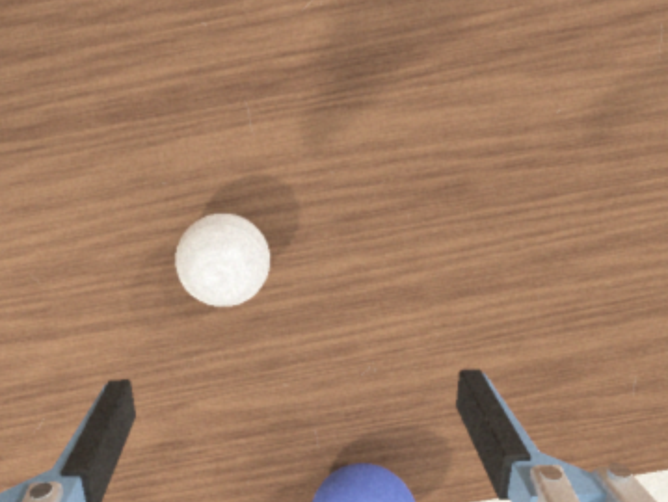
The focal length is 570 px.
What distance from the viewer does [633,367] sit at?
1.016ft

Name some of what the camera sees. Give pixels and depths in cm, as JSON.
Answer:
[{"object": "ball", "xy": [222, 259], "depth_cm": 22.5}]

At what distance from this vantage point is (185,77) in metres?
0.235

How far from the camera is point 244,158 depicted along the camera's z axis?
0.250 meters

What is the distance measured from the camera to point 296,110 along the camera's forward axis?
245 millimetres

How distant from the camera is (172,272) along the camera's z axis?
0.265 m

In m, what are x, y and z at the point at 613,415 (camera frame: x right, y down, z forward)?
(0.154, 0.091, 0.320)

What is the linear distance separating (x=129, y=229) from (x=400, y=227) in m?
0.124

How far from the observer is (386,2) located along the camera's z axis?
0.765 ft

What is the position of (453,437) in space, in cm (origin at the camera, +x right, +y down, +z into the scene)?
(6.5, 10.4, 31.6)

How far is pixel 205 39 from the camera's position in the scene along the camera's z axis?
9.11 inches

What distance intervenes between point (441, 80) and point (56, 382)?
0.232 m

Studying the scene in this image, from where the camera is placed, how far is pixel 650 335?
0.303 m
